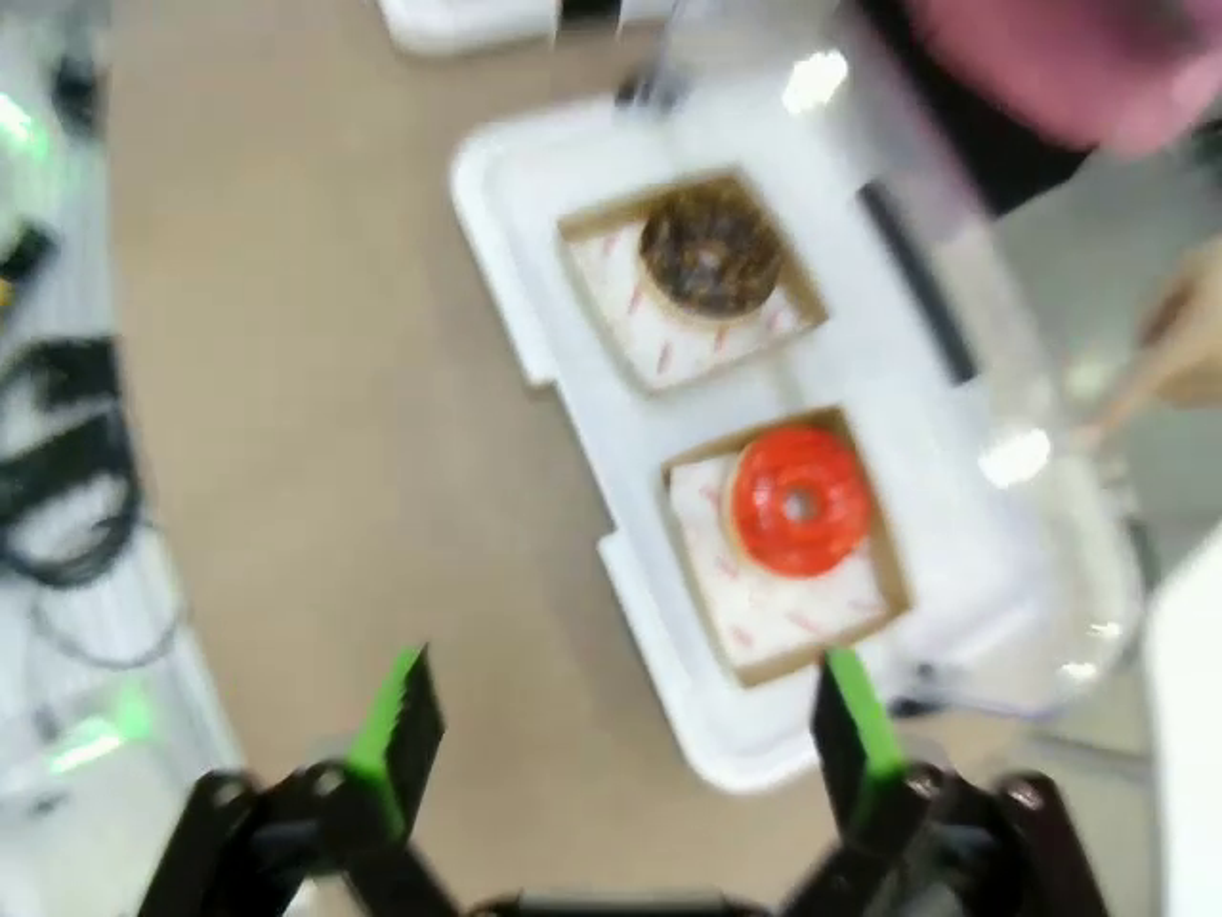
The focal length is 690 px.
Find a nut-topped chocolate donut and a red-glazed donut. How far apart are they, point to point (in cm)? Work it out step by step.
Nut-topped chocolate donut: pixel (711, 249), depth ≈ 42.5 cm
Red-glazed donut: pixel (795, 495), depth ≈ 40.7 cm
Difference across the image ≈ 16.4 cm
Depth difference = 42.5 − 40.7 = 1.8 cm
Distance = √(difference across the image² + depth difference²) = √(16.4² + 1.8²) = 16.5 cm
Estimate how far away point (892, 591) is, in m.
0.419
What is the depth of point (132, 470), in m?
0.491
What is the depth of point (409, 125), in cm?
43.9
